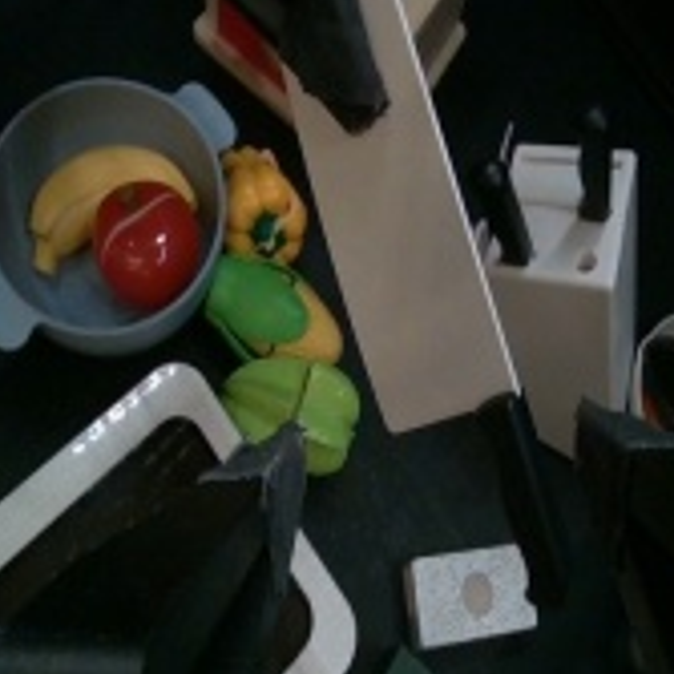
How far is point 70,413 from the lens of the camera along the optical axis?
0.410 meters

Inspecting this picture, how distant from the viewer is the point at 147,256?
0.393 m

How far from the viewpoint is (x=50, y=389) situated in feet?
1.354

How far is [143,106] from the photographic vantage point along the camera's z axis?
43.3 centimetres

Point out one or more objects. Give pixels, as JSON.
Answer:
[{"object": "blade", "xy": [409, 207]}, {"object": "white knife block", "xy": [575, 223]}, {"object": "handle", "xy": [530, 494]}]

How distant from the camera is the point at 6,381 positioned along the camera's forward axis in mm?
410

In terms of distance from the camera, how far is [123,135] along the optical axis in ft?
1.442

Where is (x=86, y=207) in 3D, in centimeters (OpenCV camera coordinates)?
(-15.5, -6.0, 41.6)

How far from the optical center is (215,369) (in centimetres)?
43.4

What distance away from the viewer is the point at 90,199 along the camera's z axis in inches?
16.39

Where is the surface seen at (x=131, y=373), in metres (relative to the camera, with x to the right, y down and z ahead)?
(-0.131, 0.018, 0.425)
